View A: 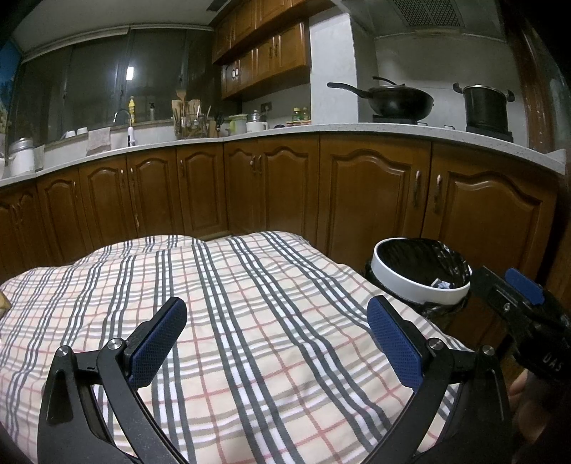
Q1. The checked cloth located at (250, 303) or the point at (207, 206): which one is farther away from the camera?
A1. It would be the point at (207, 206).

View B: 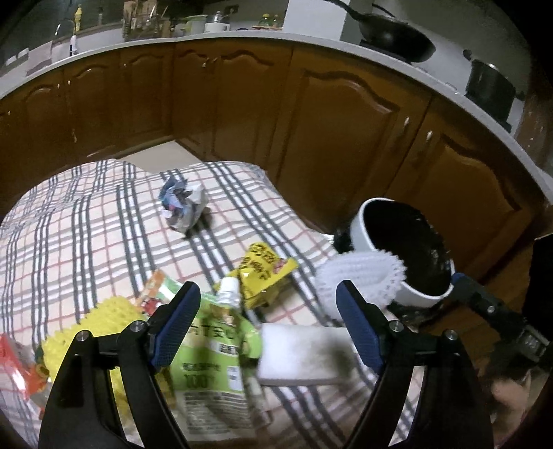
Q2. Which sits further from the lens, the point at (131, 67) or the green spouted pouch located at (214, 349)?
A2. The point at (131, 67) is further away.

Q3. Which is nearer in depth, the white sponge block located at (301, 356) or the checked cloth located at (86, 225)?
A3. The white sponge block sits closer.

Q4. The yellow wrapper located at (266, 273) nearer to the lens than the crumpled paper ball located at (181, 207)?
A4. yes

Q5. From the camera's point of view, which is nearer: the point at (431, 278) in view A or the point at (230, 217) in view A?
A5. Should be the point at (431, 278) in view A.

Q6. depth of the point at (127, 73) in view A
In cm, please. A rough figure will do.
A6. The depth is 133 centimetres.

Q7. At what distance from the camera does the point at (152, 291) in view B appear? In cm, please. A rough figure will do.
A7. Close to 16 centimetres.

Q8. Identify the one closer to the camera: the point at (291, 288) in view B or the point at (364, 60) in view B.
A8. The point at (291, 288) in view B is closer to the camera.

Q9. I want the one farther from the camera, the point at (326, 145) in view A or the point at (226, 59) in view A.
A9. The farther one is the point at (226, 59) in view A.

